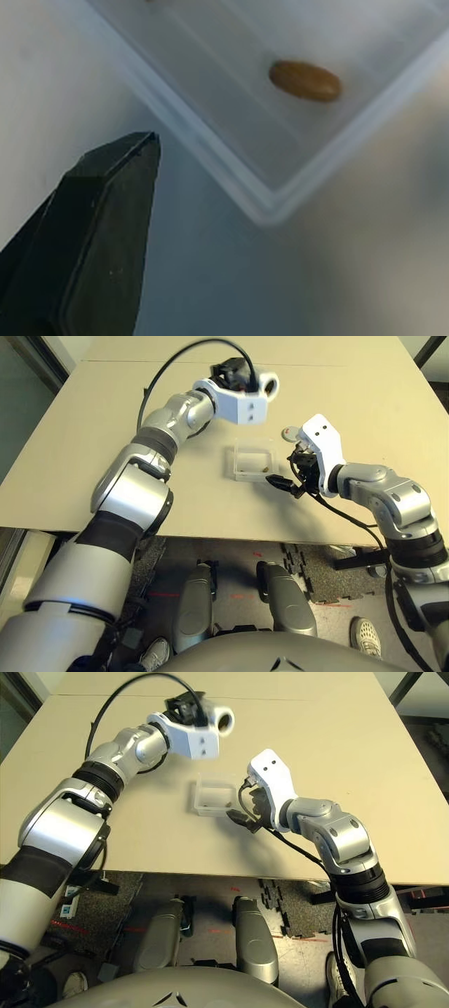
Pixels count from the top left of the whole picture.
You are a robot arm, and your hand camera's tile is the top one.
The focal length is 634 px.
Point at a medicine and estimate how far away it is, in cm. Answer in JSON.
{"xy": [305, 80], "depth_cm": 17.1}
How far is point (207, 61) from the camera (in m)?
0.181
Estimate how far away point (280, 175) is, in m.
0.170
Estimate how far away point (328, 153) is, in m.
0.169
